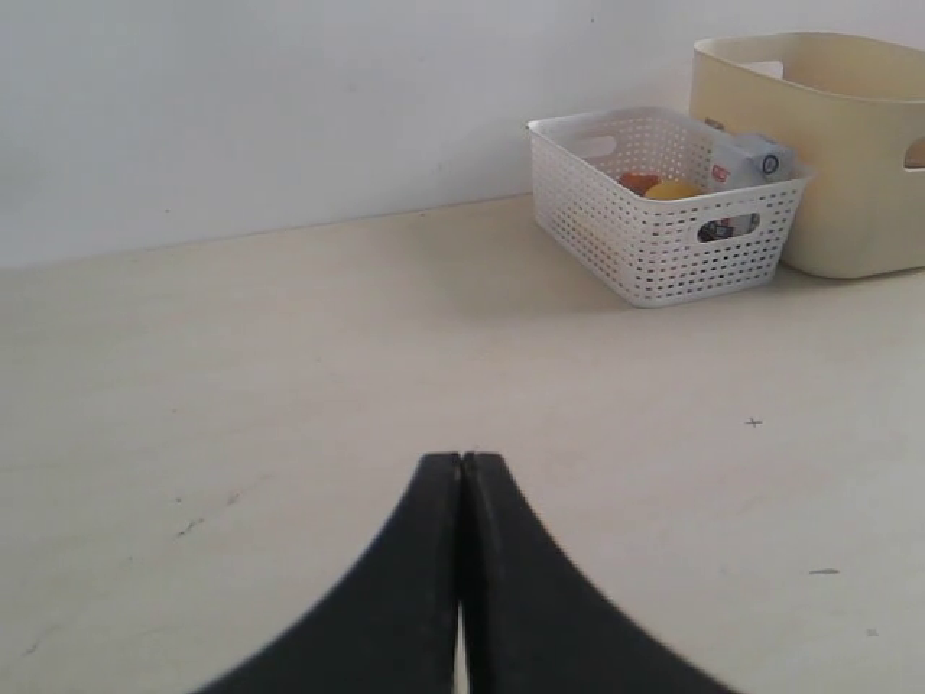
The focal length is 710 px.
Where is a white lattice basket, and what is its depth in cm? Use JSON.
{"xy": [651, 239], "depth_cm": 50.9}
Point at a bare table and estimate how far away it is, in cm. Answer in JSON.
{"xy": [218, 363], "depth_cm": 49.3}
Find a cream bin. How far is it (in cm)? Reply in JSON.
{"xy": [839, 174], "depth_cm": 52.5}
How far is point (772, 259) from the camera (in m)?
0.564
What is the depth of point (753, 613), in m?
0.317
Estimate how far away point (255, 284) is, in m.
0.589
